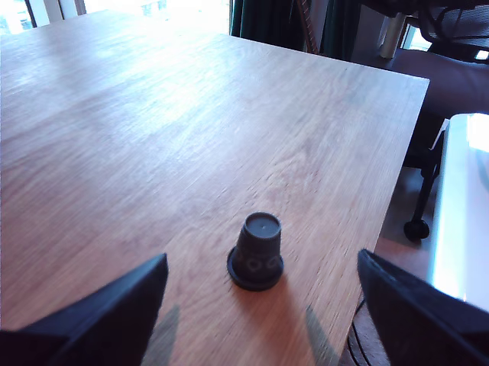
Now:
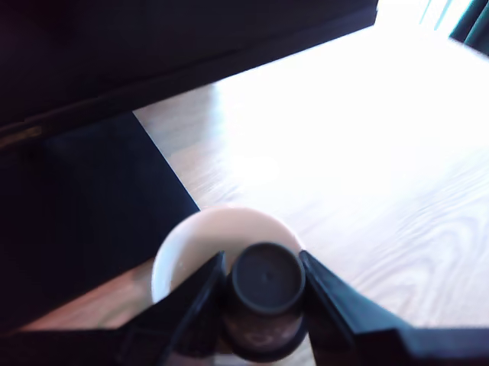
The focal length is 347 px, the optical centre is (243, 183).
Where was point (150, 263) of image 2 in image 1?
out of view
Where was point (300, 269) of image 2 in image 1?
on the gripper
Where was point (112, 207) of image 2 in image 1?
out of view
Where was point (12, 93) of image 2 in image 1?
out of view
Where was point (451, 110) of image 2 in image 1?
[153, 53]
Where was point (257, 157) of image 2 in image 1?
out of view
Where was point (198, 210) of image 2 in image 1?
out of view
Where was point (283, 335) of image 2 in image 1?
on the gripper
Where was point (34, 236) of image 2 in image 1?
out of view
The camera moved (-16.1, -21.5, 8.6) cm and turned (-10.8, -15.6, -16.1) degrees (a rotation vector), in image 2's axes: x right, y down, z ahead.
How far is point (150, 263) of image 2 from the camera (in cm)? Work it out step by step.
Same point in image 1: out of view, so can't triangulate
Estimated depth ~ 25.8 cm
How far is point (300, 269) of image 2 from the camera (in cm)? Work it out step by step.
Same point in image 1: it moves with the camera, so can't triangulate
Estimated depth ~ 10.7 cm
